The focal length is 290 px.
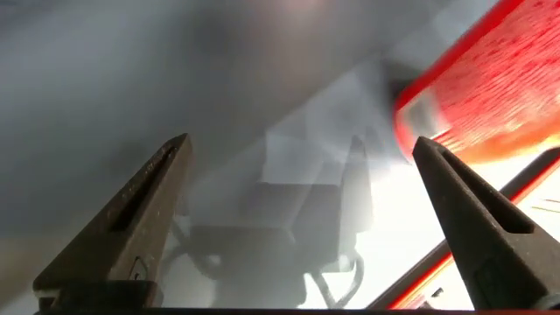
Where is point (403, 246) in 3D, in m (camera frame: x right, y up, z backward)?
(0.072, -0.050, -0.166)

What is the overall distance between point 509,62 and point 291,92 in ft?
0.368

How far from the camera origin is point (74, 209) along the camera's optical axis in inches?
6.54

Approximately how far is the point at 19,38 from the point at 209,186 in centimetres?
16.4

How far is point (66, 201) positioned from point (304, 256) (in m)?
0.144

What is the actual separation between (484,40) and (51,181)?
23.0cm

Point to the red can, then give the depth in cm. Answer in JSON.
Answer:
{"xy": [499, 79], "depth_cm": 10.5}

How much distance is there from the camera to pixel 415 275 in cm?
16.3

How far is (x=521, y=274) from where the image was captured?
2.72 inches

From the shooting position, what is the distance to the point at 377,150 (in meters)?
0.177

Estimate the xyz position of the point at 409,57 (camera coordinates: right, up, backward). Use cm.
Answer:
(8.8, 7.0, -19.2)

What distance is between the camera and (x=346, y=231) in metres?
0.167

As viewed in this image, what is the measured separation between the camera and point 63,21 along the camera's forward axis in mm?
191

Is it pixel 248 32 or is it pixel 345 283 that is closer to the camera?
pixel 345 283

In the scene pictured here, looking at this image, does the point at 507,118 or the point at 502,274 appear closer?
the point at 502,274

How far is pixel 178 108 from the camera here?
18.0 centimetres

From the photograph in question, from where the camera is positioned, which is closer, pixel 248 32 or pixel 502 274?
pixel 502 274

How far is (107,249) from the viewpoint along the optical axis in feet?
0.236
